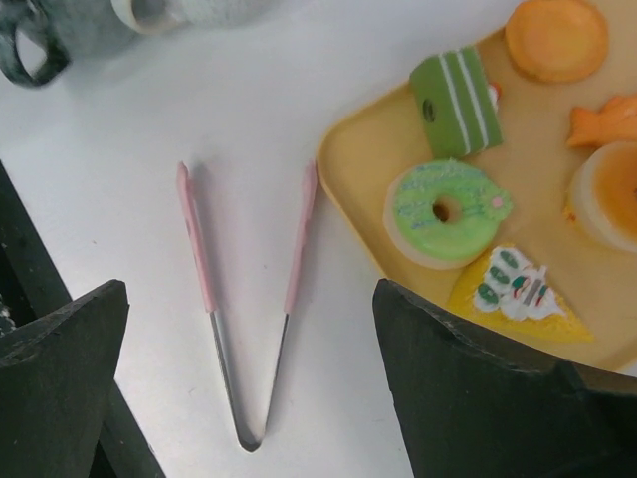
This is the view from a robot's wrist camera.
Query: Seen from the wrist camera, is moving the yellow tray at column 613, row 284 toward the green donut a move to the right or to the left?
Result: left
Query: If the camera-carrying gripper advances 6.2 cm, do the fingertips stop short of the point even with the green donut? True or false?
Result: true
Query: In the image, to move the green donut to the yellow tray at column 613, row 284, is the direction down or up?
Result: down
